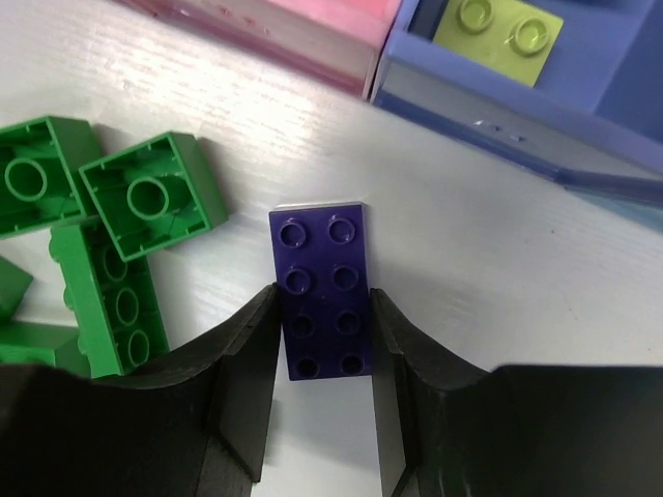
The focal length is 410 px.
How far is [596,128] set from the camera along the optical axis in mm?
64

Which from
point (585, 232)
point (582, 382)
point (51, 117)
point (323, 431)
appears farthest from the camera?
point (323, 431)

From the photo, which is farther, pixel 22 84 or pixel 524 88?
pixel 22 84

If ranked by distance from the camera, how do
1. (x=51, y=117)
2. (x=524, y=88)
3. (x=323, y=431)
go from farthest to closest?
(x=323, y=431)
(x=51, y=117)
(x=524, y=88)

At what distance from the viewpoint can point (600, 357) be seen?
15.4 cm

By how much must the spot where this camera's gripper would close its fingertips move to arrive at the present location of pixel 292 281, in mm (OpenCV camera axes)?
(-11, -6, -5)

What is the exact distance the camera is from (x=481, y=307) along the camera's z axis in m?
0.15

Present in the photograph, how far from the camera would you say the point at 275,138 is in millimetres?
139

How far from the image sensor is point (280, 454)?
0.17 metres

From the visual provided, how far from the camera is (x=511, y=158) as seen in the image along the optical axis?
5.39 inches

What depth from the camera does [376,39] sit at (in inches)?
2.50

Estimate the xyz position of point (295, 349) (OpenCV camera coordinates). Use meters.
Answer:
(-0.016, 0.038, 0.148)

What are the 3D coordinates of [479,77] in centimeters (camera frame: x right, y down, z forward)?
(2.2, -2.6, 6.3)

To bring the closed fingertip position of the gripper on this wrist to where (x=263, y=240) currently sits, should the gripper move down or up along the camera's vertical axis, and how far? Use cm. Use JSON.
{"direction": "up", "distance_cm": 2.1}

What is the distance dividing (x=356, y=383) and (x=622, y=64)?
142 millimetres

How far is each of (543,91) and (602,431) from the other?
0.13 m

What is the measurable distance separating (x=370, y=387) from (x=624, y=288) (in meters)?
0.10

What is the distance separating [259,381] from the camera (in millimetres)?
106

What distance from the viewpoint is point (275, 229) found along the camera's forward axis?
0.458 ft

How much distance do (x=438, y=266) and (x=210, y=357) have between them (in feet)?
0.30

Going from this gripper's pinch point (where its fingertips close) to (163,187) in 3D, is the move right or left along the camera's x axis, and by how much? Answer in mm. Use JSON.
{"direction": "left", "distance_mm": 48}

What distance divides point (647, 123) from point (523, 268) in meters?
0.06

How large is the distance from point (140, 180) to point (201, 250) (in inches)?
1.38

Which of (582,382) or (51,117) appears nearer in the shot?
(582,382)

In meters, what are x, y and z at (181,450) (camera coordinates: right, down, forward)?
(-0.024, 0.031, 0.060)

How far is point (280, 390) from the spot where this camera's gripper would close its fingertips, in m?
0.04
